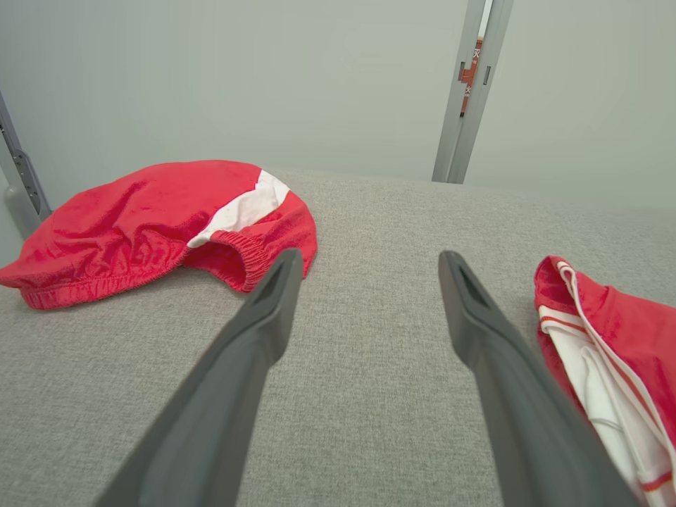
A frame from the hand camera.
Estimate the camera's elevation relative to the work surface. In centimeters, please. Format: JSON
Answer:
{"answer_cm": 19.9}
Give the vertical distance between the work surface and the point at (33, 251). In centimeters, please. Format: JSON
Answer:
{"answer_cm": 2.5}
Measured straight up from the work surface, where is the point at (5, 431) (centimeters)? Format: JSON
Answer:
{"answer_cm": 0.0}
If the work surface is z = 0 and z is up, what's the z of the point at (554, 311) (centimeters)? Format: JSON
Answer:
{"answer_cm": 3.0}
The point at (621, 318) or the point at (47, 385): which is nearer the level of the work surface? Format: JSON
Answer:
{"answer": "point at (47, 385)"}
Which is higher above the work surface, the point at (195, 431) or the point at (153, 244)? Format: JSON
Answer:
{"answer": "point at (195, 431)"}
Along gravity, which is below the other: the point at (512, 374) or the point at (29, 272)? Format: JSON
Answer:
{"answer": "point at (29, 272)"}
